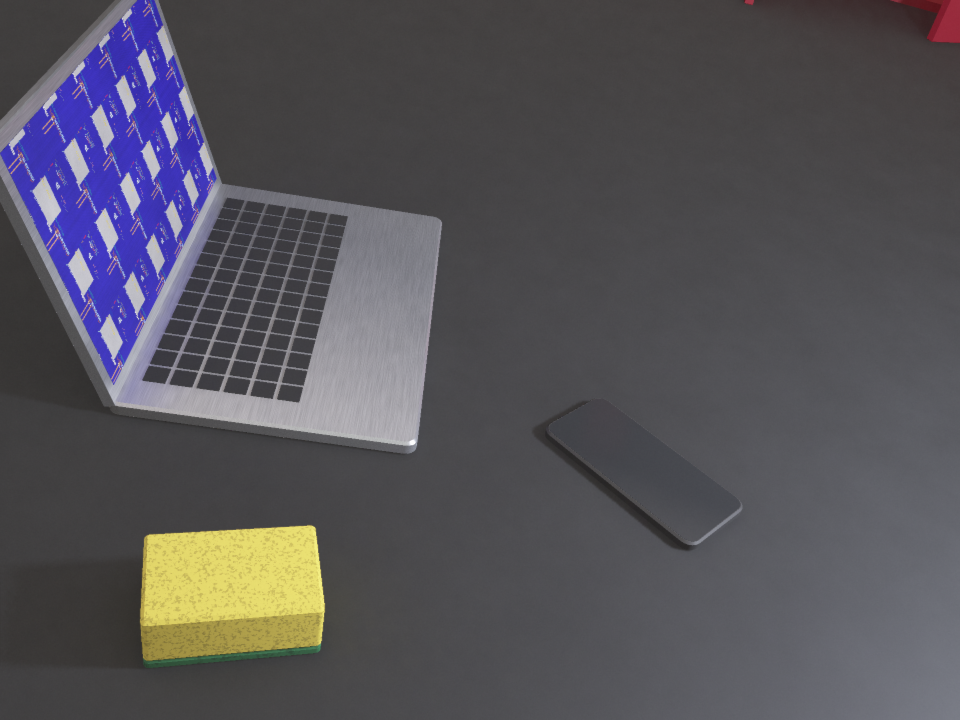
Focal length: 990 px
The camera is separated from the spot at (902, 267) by 103.9 cm.
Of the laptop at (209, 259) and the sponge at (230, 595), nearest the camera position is the sponge.
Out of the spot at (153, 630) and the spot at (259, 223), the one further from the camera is the spot at (259, 223).
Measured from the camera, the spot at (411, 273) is 86.0 cm away.
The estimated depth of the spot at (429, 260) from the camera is 88.1 cm.
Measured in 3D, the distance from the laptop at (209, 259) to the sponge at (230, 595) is 36.9 cm.
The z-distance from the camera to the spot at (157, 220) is 77.6 cm.
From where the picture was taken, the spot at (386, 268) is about 86.0 cm away.
